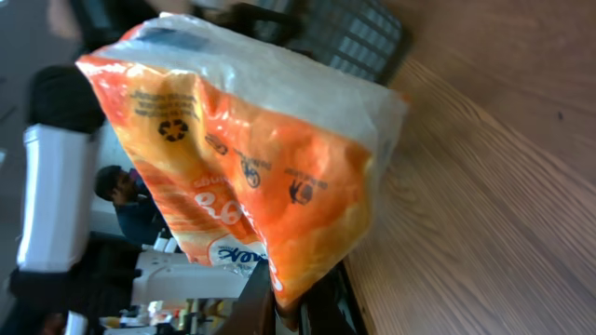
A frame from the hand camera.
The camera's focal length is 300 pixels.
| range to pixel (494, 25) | 45.1cm |
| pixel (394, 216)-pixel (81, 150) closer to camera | pixel (81, 150) |
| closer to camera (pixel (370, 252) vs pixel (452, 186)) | pixel (452, 186) |
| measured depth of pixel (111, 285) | 38.2cm |
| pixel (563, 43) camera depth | 36.1cm |
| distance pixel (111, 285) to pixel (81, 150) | 18.1cm |
